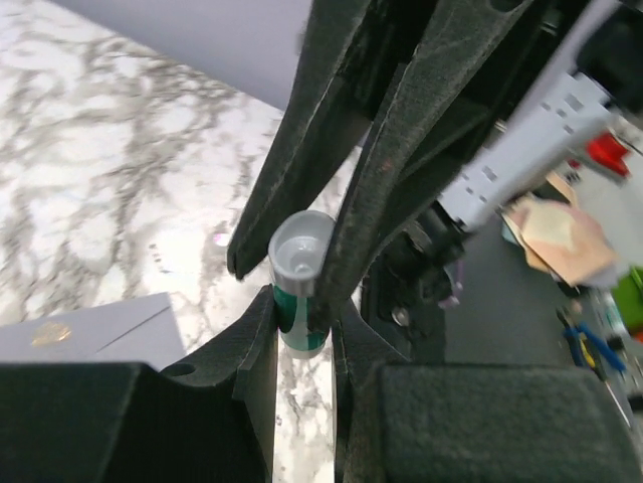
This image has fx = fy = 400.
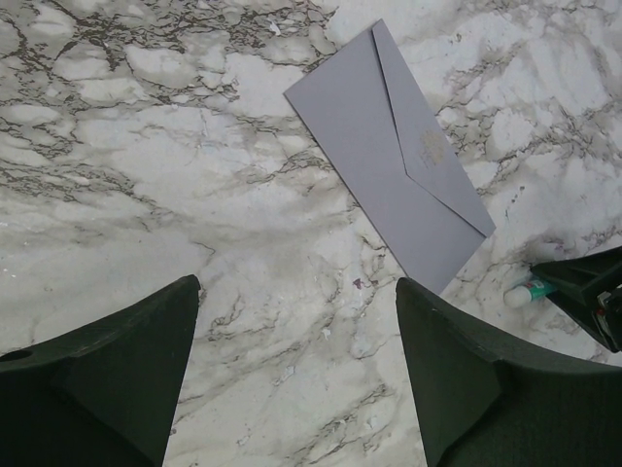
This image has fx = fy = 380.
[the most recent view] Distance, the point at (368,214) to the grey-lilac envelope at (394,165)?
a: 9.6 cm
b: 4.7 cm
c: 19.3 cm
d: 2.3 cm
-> b
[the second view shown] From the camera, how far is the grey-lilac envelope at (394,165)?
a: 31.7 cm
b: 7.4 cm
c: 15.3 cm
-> a
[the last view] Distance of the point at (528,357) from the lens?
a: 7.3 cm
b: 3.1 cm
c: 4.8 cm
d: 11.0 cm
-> a
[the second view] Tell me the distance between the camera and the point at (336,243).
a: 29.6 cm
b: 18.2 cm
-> a
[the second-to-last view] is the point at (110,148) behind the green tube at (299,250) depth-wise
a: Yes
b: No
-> a
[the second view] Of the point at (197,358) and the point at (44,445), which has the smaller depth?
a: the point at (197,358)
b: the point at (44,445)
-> b
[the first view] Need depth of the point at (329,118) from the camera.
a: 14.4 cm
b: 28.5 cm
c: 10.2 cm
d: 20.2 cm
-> c
